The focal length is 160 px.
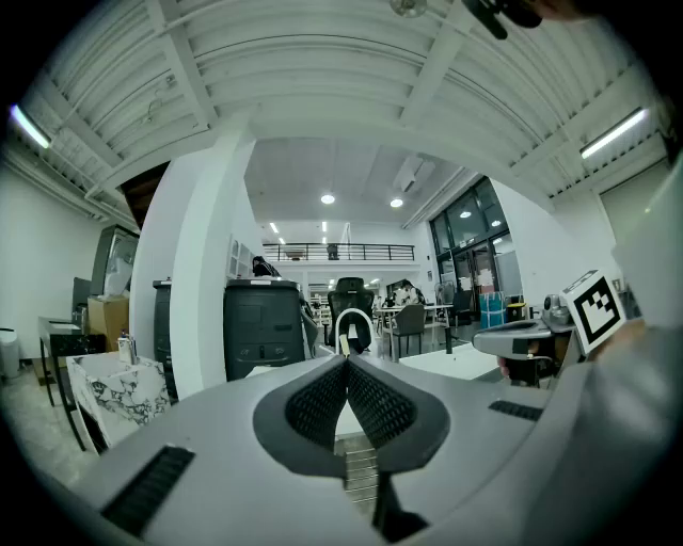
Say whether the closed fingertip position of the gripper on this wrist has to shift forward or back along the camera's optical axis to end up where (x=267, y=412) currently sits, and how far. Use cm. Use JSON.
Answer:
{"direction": "back", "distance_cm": 6.3}

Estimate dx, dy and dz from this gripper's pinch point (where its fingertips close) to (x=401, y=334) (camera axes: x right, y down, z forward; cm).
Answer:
(77.4, 74.3, 191.2)

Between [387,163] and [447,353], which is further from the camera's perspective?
[387,163]

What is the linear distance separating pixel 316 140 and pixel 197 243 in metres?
5.043

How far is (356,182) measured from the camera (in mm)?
5650

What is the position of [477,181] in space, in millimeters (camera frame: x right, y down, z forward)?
(4527, -3171, 4046)

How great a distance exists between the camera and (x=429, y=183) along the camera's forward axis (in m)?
5.457

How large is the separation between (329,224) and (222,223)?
650.9 centimetres

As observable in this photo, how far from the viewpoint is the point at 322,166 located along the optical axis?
16.062ft

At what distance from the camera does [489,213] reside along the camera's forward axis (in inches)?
153.51

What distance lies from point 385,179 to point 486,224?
152.08 inches

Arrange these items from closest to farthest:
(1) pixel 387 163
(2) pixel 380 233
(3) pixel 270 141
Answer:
(3) pixel 270 141
(1) pixel 387 163
(2) pixel 380 233

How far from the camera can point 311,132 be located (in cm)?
119.4

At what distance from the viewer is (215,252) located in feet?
2.687

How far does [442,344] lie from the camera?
101.08 inches

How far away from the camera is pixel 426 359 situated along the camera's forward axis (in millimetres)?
865

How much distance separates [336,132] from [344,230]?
6112 mm

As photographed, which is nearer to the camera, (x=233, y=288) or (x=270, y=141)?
(x=233, y=288)

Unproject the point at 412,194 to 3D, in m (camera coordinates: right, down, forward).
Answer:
(2.932, -3.448, 6.133)

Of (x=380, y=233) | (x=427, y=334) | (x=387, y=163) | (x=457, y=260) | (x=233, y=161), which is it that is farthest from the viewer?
(x=380, y=233)

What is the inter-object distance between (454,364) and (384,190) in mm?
6696

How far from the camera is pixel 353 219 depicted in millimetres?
7109

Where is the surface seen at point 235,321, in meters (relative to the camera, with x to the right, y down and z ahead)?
(-0.727, 0.312, 0.941)

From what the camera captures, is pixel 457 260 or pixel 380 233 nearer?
pixel 457 260

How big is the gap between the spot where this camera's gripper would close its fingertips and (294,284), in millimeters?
1078

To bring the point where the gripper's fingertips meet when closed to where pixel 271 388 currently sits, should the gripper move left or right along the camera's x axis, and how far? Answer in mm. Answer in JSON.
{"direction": "left", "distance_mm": 40}

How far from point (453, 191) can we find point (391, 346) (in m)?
5.843
